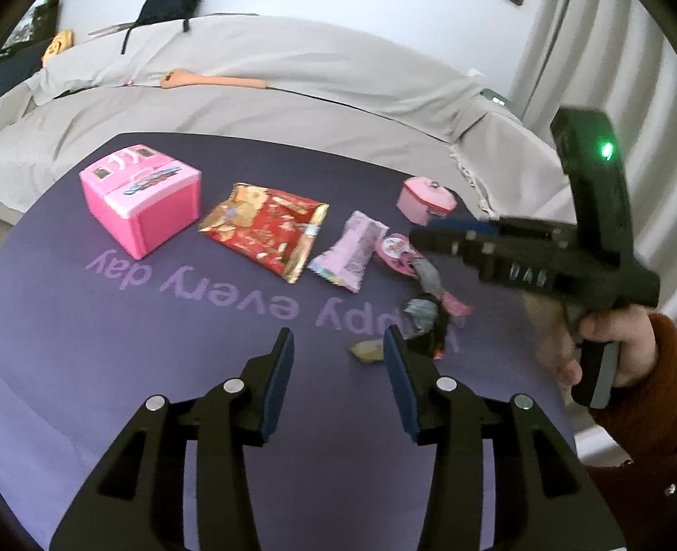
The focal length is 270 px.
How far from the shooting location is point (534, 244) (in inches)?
4.49

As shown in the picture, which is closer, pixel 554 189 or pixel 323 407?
pixel 323 407

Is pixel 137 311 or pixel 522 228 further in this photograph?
pixel 522 228

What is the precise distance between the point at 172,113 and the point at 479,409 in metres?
0.680

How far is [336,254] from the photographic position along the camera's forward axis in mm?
195

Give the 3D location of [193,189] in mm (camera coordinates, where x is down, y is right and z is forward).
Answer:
(-66, -112, 178)

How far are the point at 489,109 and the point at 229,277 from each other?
0.880m

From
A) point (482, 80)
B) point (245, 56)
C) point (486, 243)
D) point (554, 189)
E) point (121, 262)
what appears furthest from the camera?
point (482, 80)

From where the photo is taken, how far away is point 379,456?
0.121 metres

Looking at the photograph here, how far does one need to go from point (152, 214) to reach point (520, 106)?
126.3 cm

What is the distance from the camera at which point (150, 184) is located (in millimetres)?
148

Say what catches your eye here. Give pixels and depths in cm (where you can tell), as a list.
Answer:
- grey cover (296, 79): 70.6 cm
- pale pink wrapper (353, 254): 20.1 cm
- dark purple mat (122, 341): 11.7 cm
- pink toy box (141, 197): 13.8 cm
- small yellowish scrap (366, 350): 16.2 cm
- rust-coloured sleeve (646, 407)

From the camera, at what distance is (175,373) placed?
0.119 m

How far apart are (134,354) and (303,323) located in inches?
4.27

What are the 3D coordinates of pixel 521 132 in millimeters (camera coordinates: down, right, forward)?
(-345, 447, 472)

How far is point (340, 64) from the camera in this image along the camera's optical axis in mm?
677

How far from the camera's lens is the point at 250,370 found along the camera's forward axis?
8.6 cm

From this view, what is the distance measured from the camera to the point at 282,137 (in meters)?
0.442
